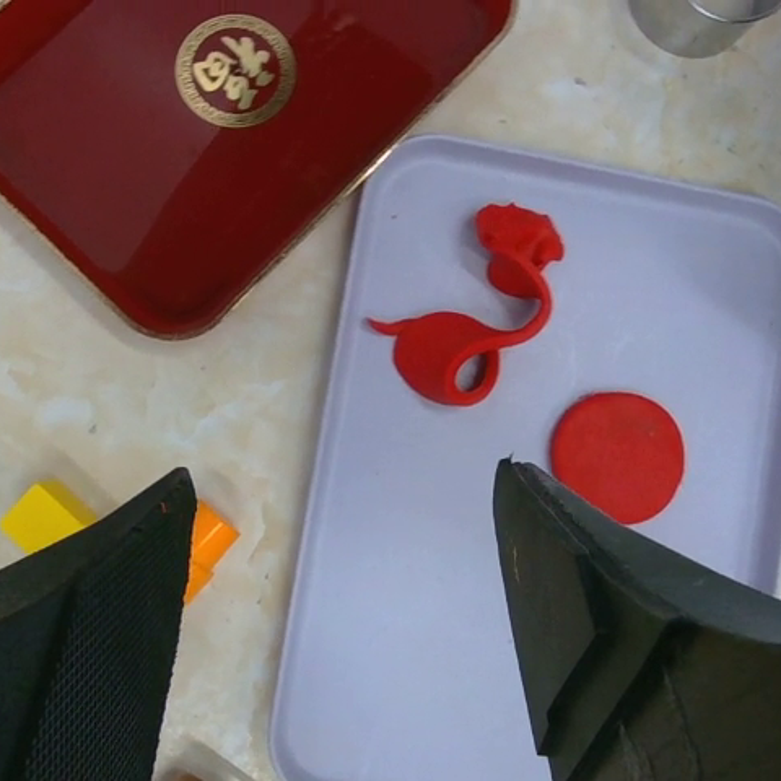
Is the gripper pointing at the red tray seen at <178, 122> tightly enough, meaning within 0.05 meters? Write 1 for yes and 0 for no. 0
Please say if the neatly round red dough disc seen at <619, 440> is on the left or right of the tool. right
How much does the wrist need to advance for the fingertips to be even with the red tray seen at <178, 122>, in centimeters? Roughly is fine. 23 centimeters
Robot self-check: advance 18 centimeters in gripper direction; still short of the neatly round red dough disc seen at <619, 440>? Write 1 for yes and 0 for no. 0
